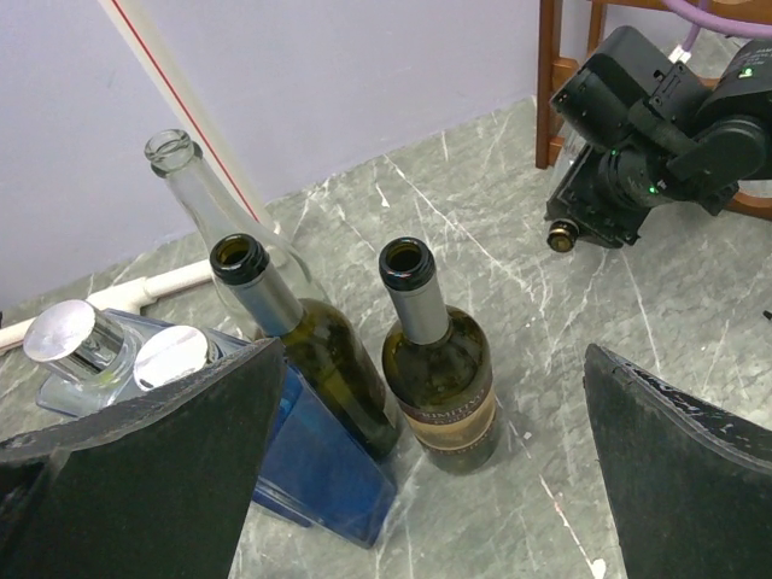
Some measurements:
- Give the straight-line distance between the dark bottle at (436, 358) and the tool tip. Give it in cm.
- 18 cm
